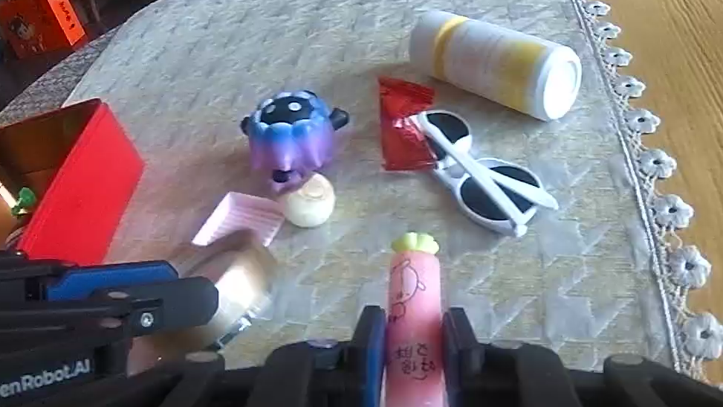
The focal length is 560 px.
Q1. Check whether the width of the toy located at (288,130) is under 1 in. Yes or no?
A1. No

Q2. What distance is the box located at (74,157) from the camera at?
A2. Approx. 11.9 in

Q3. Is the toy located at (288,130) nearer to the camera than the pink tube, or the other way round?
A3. The pink tube

